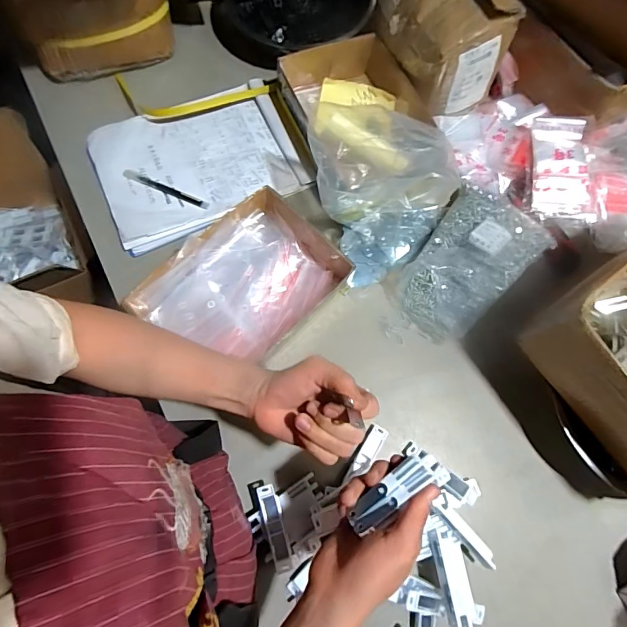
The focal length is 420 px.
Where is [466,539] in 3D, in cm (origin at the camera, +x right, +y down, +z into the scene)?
(17.7, 26.2, 49.0)

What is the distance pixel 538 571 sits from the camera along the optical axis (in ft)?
1.688

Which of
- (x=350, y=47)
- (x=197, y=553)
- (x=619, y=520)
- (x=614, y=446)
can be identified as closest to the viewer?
(x=197, y=553)

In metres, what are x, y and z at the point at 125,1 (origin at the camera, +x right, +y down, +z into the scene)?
(-0.268, -0.448, 0.588)

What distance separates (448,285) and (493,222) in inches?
4.04

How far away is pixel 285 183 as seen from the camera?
2.074 ft

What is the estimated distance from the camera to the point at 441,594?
1.567 feet

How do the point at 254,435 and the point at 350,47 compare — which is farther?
the point at 350,47

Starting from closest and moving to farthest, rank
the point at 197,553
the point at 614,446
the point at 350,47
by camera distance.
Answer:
1. the point at 197,553
2. the point at 614,446
3. the point at 350,47

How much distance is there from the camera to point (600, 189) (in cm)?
63.1

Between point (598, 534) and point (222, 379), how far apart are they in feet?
1.645

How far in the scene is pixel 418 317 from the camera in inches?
23.61

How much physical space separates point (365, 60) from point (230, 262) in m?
0.417

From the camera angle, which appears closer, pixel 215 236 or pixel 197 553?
pixel 197 553

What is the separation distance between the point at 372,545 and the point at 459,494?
21.6 cm

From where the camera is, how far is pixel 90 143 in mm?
632

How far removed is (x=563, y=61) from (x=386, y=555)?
730 millimetres

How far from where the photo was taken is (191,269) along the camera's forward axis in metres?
0.563

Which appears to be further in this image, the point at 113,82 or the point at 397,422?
the point at 113,82

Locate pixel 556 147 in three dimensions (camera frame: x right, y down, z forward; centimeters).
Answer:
(36.1, -24.7, 61.5)

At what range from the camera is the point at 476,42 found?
55.4 cm

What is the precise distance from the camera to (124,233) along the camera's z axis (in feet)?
1.952

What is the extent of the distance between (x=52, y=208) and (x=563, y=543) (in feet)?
3.399
